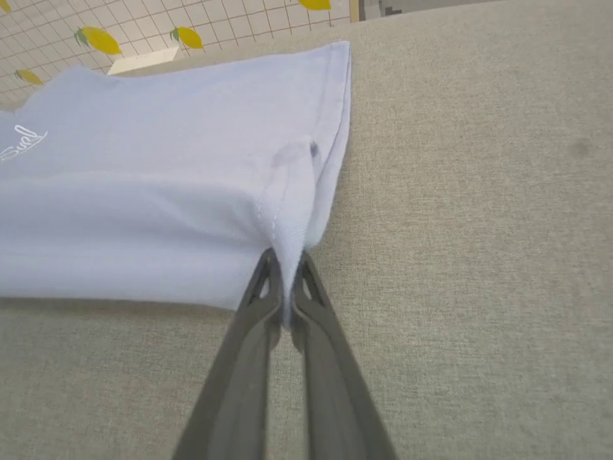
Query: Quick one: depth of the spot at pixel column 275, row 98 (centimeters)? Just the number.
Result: 26.5
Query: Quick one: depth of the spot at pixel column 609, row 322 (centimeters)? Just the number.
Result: 16.1
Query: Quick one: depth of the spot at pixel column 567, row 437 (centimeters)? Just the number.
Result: 14.2
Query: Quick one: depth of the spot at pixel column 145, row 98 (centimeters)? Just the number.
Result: 29.7
